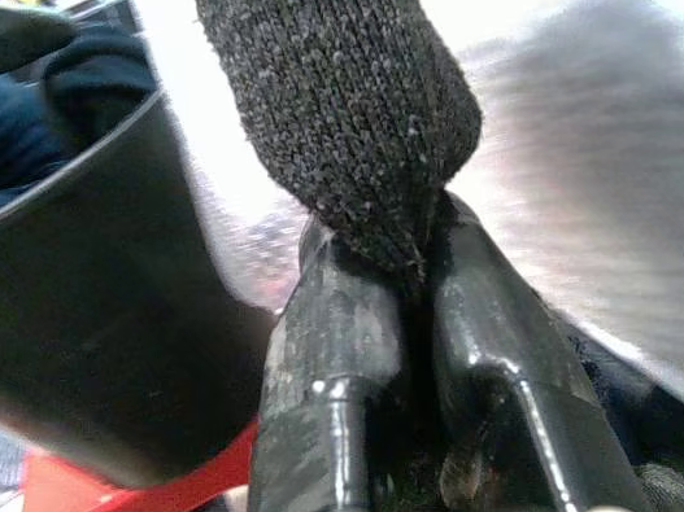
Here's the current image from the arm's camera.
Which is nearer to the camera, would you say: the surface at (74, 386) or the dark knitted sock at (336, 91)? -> The dark knitted sock at (336, 91)
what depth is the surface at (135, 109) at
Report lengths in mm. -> Approx. 310 millimetres
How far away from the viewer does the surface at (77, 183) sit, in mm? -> Approx. 268 millimetres
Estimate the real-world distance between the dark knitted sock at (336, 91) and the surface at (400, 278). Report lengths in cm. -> Approx. 2.4 centimetres
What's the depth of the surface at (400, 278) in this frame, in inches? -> Approx. 2.6 inches
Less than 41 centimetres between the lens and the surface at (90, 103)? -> Yes
